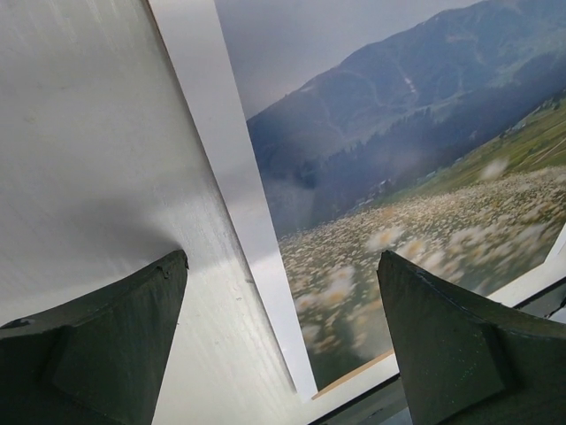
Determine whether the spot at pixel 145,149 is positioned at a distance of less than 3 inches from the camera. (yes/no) No
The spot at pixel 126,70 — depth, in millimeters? 98
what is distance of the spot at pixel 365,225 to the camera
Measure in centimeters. 19
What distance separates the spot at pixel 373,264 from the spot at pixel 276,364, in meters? 0.10
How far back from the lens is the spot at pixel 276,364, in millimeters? 249
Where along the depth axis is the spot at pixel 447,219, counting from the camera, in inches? 9
